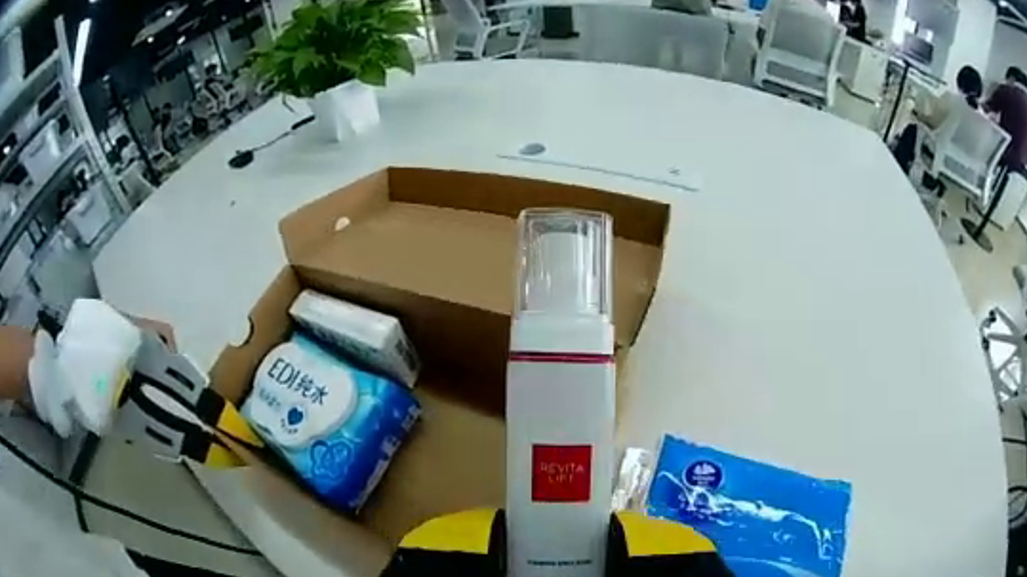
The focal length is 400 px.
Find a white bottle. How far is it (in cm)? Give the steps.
Pixel: (559, 372)
Edges: (507, 418), (614, 418)
Span in pixels = 614 - 507 = 107 px
Physical span: about 2.7 cm
Distance from the camera = focal length * physical span / span in pixels = 400 * 2.7 / 107 = 10.1 cm
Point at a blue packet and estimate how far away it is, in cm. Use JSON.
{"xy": [334, 419], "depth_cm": 24.1}
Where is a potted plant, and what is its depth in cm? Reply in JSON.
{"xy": [330, 58], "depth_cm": 54.1}
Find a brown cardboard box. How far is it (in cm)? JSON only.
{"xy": [410, 244], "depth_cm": 32.3}
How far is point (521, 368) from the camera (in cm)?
9.9
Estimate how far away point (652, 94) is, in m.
0.723
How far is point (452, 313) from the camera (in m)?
0.262
